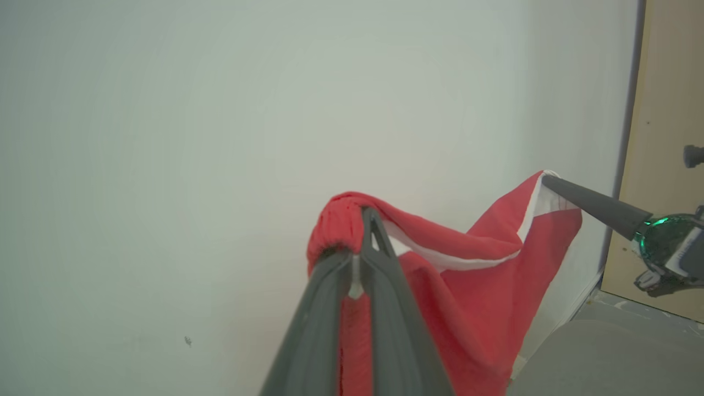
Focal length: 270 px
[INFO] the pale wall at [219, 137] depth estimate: 0.21 m
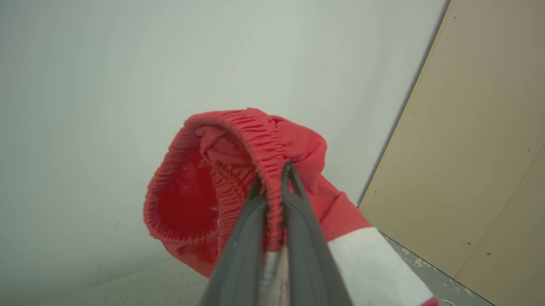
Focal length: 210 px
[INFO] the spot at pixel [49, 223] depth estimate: 0.30 m
